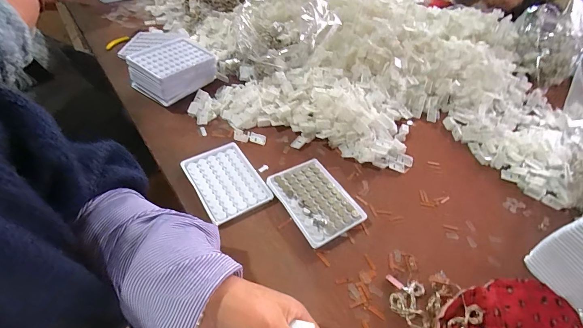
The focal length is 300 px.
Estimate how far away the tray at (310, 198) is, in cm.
44.2
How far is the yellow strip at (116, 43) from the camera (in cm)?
68.5
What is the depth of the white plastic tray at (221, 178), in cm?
45.0
